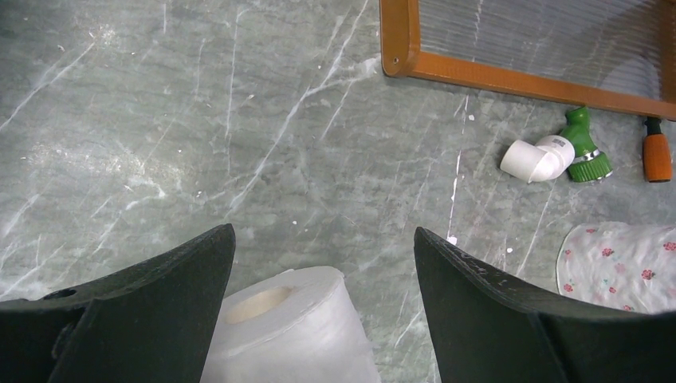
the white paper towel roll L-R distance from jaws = Left by 0.6 inches
